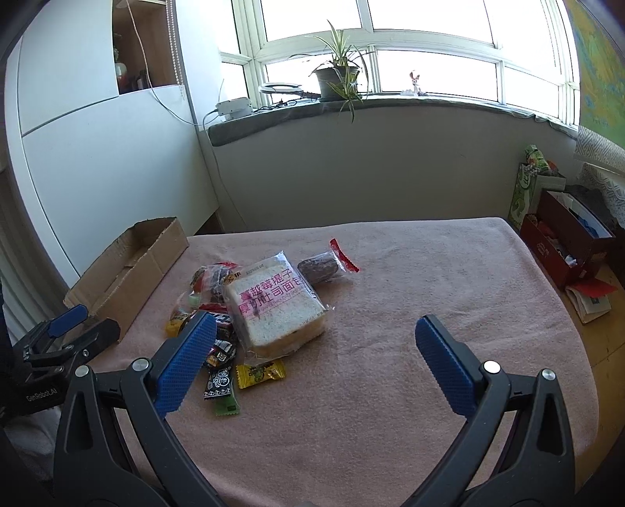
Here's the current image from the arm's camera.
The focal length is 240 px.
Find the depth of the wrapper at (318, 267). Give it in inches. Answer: About 11.1in.
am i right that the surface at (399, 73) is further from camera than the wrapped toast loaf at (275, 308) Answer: Yes.
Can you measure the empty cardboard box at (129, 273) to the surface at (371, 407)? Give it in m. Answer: About 0.348m.
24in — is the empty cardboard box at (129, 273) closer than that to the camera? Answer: Yes.
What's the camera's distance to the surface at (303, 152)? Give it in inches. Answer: About 28.6in.
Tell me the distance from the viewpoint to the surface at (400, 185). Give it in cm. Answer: About 74.2cm.
